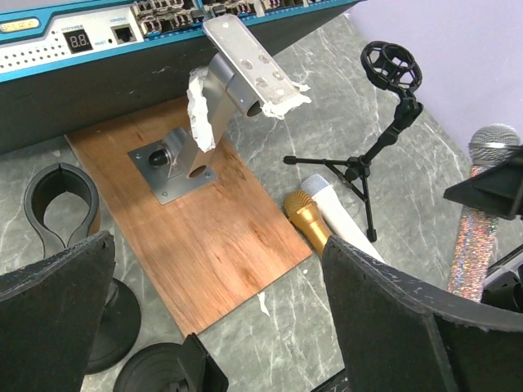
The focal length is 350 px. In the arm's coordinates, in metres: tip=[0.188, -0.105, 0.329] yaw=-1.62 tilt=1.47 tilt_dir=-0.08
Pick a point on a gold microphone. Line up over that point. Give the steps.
Gold microphone: at (301, 210)
Spot straight below the gripper: (153, 354)
Gap right in the image ≈ 0.186 m
Gap up in the image ≈ 0.200 m
Image right, in the arm's axes = (cos(yaw), sin(yaw)) = (cos(-1.62), sin(-1.62)) = (-0.049, -0.999)
Image up, in the arm's axes = (-sin(yaw), cos(yaw)) = (0.999, -0.049)
Move = gap right × image right + gap up × image up = 0.186 × (-0.049, -0.999) + 0.200 × (0.999, -0.049) = (0.191, -0.196) m
New position = tip + move = (0.188, -0.105) + (0.191, -0.196) = (0.379, -0.301) m
Distance to move = √(0.191² + (-0.196)²) = 0.274 m
Lined up already (within 0.02 m)? 0.274 ≥ 0.02, so no
